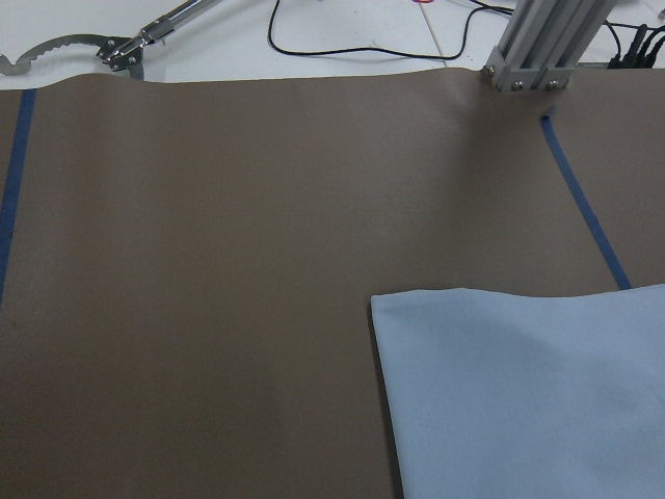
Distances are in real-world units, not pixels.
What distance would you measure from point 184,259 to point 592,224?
289mm

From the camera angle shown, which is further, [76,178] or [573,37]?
[573,37]

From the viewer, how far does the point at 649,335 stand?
1.016ft

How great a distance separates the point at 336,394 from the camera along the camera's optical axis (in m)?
0.272

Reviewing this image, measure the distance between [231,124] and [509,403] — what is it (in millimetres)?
270

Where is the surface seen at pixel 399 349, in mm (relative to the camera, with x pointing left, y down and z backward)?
(-40, 58, -287)

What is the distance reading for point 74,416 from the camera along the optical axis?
9.91 inches

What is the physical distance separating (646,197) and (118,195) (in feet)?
1.275

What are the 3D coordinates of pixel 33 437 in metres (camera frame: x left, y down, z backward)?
(0.152, 0.094, -0.245)

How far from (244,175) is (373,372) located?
16.3 centimetres

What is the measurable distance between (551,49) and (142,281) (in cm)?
35.0

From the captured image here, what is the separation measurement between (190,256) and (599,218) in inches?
11.51

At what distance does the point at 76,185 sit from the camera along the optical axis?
0.322 meters

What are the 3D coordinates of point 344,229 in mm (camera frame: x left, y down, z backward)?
(-8, -16, -328)

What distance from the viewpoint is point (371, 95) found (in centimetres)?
39.5

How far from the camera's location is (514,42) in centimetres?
37.9

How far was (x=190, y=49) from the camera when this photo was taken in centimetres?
55.6

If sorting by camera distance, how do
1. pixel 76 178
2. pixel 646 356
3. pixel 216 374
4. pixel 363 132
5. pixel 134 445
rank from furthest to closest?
1. pixel 363 132
2. pixel 76 178
3. pixel 646 356
4. pixel 216 374
5. pixel 134 445

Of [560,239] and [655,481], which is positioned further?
[560,239]

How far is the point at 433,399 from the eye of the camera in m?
0.274

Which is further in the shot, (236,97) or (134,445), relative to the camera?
(236,97)

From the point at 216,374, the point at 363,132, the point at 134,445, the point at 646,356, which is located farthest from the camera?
the point at 363,132

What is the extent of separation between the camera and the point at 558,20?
1.173 feet
